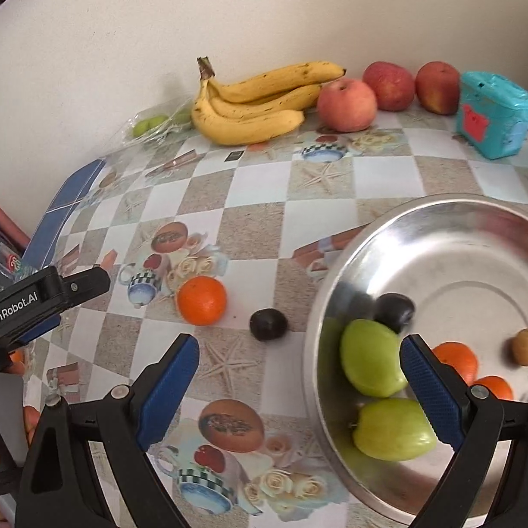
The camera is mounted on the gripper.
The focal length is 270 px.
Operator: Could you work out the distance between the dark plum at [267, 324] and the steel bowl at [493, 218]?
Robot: Just about 194 mm.
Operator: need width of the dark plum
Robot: I'd put it at 27 mm.
